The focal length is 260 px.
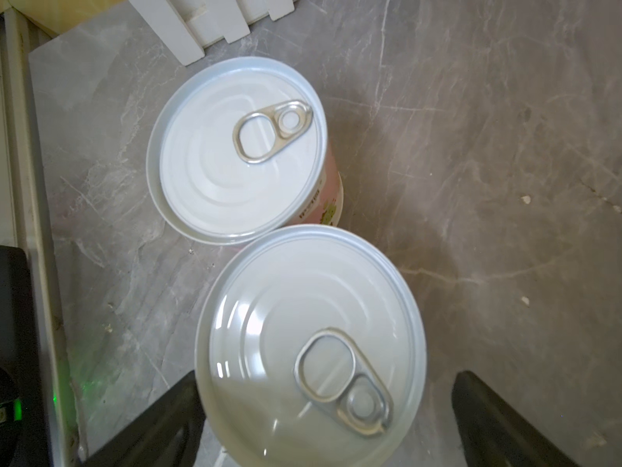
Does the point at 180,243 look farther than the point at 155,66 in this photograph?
No

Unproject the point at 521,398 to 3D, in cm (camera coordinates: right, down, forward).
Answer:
(10.0, 7.3, 11.9)

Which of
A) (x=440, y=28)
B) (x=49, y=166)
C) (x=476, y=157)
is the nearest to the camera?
(x=476, y=157)

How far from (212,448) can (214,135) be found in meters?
0.150

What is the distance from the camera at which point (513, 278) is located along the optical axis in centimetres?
12.9

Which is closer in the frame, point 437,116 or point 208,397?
point 208,397

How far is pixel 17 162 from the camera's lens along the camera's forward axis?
204 millimetres

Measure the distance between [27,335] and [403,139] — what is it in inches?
10.10

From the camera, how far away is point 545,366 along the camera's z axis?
0.391ft

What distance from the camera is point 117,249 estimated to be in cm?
18.2

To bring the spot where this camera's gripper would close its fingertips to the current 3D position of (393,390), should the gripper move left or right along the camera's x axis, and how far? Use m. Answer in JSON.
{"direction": "right", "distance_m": 0.019}

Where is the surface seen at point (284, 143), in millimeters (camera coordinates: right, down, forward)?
(-10, -32, 103)

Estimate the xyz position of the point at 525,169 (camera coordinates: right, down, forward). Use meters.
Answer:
(0.118, -0.033, 0.139)

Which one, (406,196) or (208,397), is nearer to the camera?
(208,397)

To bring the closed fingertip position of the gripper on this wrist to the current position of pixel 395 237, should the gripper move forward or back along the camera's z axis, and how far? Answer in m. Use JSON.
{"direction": "forward", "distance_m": 0.051}

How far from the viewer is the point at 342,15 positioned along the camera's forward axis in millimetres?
184

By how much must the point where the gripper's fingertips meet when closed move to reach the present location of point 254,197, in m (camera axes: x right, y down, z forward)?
(-0.027, -0.064, 0.006)

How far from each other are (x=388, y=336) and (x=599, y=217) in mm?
137

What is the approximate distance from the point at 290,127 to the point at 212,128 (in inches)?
1.31

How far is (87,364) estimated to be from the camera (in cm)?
16.9

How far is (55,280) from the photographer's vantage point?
0.606 feet

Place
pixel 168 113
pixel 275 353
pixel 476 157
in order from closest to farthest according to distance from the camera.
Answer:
pixel 275 353 < pixel 168 113 < pixel 476 157

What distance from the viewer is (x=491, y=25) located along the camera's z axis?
6.29 inches

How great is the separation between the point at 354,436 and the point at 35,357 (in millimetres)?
203

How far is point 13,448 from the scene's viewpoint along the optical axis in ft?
0.498

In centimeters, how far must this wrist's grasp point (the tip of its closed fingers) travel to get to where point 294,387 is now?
1.6

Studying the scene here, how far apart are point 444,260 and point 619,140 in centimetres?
11.1
